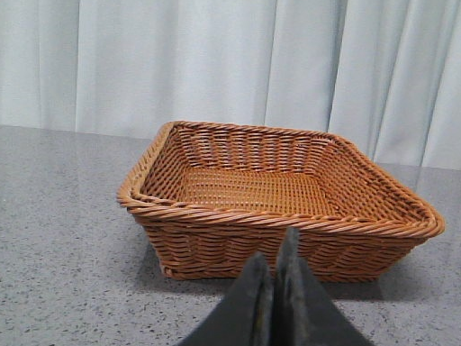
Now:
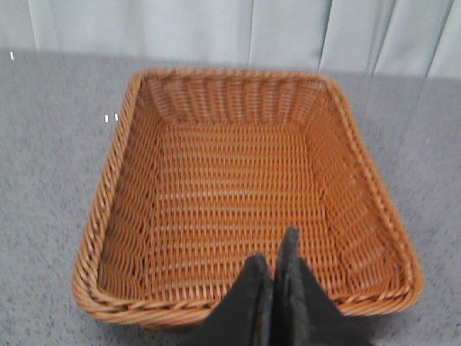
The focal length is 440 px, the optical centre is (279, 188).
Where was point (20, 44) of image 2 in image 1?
[61, 128]
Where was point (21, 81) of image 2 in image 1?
[59, 145]
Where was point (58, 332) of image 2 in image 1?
[81, 276]
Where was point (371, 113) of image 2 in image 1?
hidden
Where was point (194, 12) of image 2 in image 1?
[217, 102]
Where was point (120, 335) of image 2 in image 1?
[145, 281]
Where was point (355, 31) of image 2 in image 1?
[354, 123]
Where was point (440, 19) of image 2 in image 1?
[426, 116]
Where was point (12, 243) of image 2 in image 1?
[41, 224]
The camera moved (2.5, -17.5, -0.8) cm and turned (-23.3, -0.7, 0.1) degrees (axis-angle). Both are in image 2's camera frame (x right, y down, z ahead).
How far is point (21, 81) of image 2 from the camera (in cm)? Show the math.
Match in image 1: (59, 145)
Lens distortion: small
With the camera's turn undone = (59, 145) rotated by (23.3, 0.7, -0.1) degrees = (36, -53)
Disparity in y = -53 − 81 = -134 px
Pixels from centre = -53 − 188 = -241 px
Depth = (focal length × move down − pixels from centre × move ahead) ÷ disparity = (440 × (-17.5) − (-241) × (-0.8)) ÷ (-134) = (-7700 − 192.8) ÷ (-134) = -7892.8 ÷ (-134) = 58.9 cm
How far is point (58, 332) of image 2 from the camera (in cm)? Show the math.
Match in image 1: (81, 276)
Lens distortion: small
With the camera's turn undone = (81, 276) rotated by (23.3, 0.7, -0.1) degrees = (87, 95)
Disparity in y = 95 − 332 = -237 px
Pixels from centre = 95 − 188 = -93 px
Depth = (focal length × move down − pixels from centre × move ahead) ÷ disparity = (440 × (-17.5) − (-93) × (-0.8)) ÷ (-237) = (-7700 − 74.4) ÷ (-237) = -7774.4 ÷ (-237) = 32.8 cm
